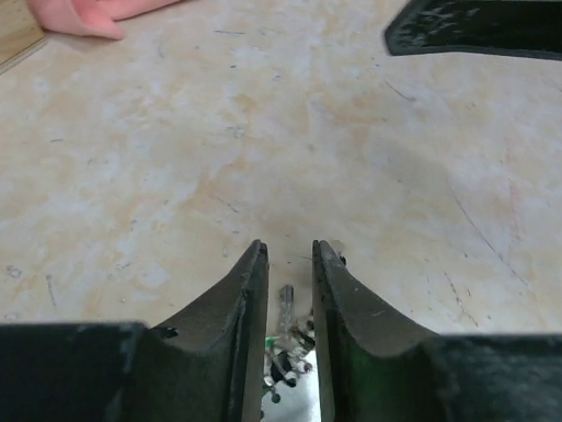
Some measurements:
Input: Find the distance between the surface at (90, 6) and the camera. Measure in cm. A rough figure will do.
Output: 32
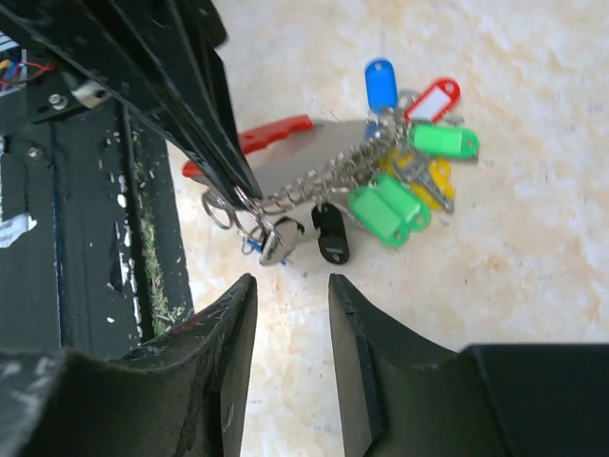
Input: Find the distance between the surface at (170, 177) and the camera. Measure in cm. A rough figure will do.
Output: 32
